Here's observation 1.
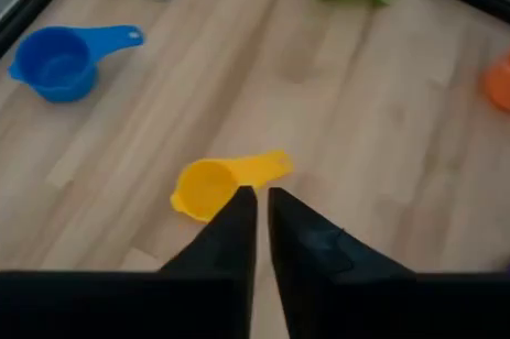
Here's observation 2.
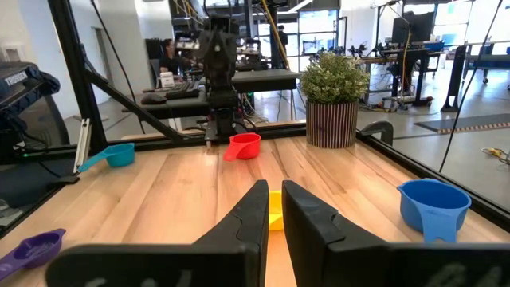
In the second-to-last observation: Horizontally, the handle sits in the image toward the left.
